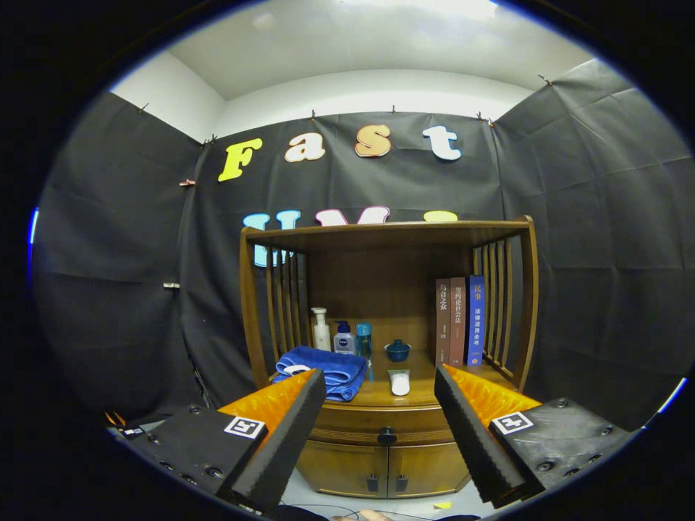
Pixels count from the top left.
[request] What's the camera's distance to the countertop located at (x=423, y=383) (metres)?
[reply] 0.442 meters.
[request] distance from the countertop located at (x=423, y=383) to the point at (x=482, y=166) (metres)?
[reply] 1.332 meters.
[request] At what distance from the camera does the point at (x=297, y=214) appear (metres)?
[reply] 1.186 meters.
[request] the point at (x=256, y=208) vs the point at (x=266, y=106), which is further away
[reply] The point at (x=266, y=106).
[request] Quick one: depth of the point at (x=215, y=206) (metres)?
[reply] 1.215 meters.
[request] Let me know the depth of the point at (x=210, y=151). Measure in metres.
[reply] 1.286 meters.
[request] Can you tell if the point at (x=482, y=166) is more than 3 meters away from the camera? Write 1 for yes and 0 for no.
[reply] 0
